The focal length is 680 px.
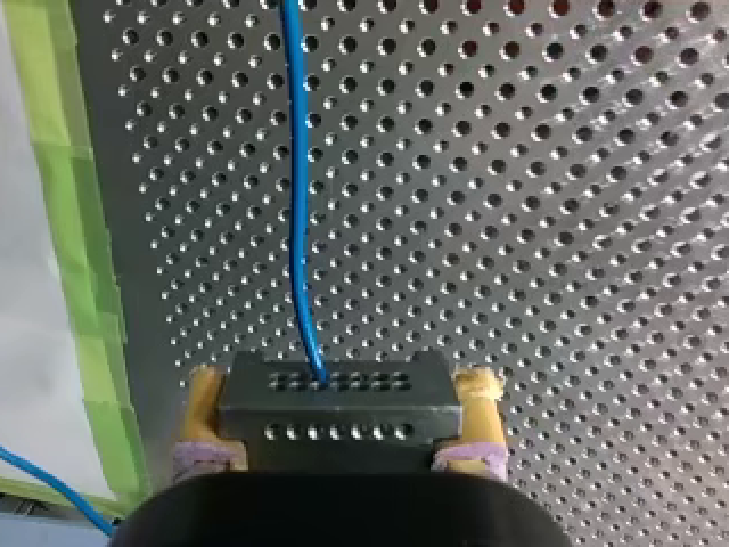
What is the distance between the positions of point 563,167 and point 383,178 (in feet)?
0.31

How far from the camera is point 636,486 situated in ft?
1.50

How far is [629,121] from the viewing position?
33.8 centimetres

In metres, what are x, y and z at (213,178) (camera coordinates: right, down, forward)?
(-0.089, -0.056, 0.402)

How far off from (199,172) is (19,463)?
334mm

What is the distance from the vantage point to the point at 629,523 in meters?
0.48

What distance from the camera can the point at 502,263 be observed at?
1.314 ft

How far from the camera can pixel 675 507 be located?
46.1 cm

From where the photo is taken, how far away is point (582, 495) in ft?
1.56

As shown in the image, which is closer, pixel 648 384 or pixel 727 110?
pixel 727 110

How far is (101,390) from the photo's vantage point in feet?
1.66

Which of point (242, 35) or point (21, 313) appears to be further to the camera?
point (21, 313)

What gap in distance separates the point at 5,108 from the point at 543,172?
30.8 cm

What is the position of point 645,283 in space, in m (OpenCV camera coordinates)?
(0.152, 0.006, 0.380)

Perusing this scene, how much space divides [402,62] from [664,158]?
13.6 cm

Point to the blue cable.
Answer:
(297, 172)

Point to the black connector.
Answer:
[338, 404]

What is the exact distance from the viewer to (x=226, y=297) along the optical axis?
450mm
